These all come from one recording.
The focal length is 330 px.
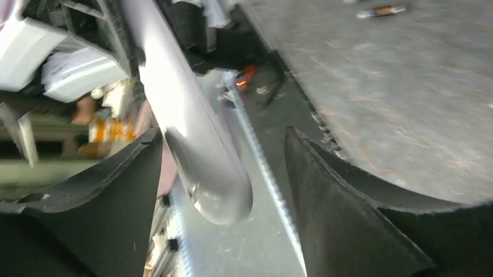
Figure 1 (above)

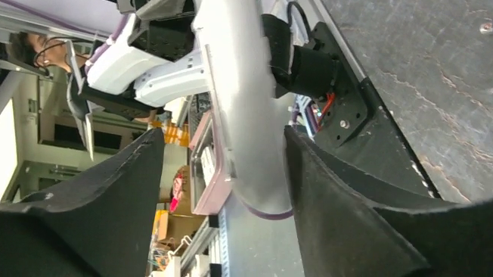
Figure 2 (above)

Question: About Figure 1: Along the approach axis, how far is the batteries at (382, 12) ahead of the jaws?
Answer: 6.2 inches

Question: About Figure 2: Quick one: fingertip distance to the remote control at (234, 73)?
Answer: 1.5 inches

